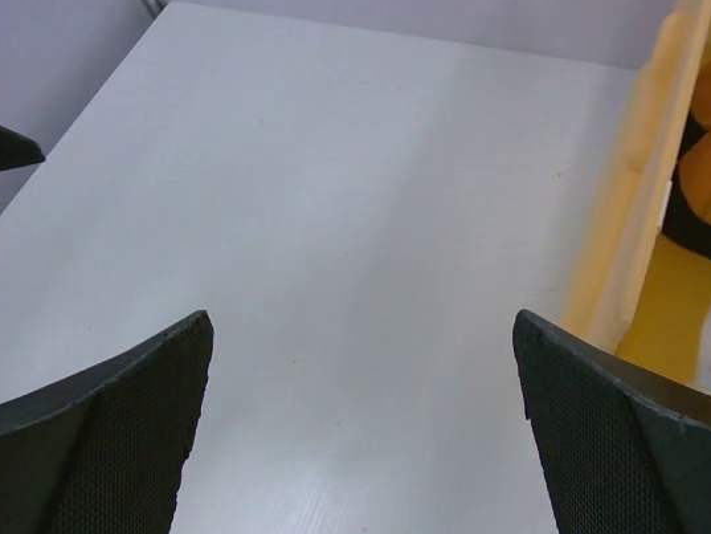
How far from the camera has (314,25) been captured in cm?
79.6

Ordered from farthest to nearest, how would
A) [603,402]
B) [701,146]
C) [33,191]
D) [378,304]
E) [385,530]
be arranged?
[33,191] → [378,304] → [385,530] → [701,146] → [603,402]

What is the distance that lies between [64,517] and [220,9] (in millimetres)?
942

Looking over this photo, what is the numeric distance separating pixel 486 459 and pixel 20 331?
59.1cm

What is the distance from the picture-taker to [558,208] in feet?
1.871

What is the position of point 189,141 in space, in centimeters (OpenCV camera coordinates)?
(-24.0, -18.3, 74.8)

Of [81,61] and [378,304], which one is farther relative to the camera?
[81,61]

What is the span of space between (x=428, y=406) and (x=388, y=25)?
1.793ft

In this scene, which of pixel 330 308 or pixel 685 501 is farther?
pixel 330 308

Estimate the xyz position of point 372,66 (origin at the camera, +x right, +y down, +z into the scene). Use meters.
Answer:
(0.025, -0.286, 0.729)

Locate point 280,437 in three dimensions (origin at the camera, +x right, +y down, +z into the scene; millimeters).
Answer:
(-77, 174, 533)

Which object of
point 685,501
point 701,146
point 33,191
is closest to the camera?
point 685,501

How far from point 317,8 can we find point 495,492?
0.702 metres

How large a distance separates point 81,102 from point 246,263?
1.661 feet

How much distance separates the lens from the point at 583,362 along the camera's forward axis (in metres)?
0.101

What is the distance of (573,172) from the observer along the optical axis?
584 mm

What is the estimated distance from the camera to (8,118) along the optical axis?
0.789 meters

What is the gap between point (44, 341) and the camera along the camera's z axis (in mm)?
655

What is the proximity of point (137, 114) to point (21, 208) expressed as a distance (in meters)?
0.219

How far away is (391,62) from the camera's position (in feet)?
2.378

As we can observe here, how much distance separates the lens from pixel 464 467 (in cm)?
48.2

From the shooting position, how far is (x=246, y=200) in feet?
2.220

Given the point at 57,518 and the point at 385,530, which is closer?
the point at 57,518
